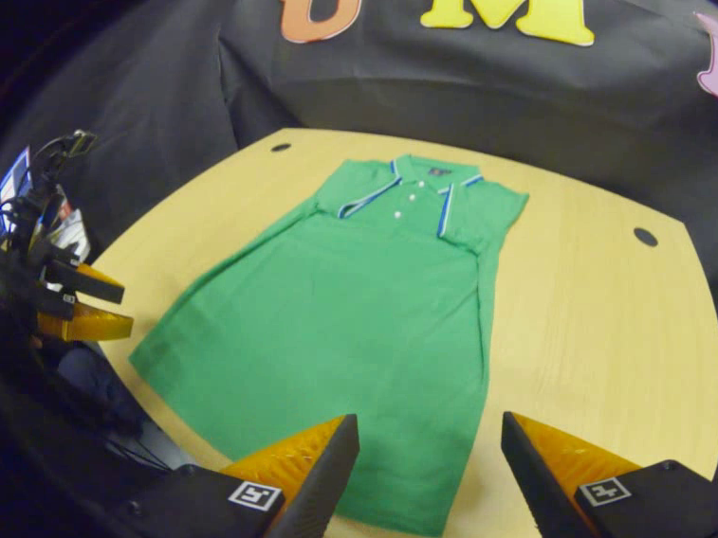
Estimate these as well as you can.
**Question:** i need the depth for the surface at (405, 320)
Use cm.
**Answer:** 29.8 cm

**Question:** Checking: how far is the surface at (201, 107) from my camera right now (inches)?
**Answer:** 30.8 in

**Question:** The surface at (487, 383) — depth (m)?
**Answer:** 0.236 m

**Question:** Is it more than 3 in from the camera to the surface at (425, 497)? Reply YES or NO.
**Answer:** YES

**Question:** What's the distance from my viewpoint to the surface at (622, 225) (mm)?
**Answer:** 387 mm

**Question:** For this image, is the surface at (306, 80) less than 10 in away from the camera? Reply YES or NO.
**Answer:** NO

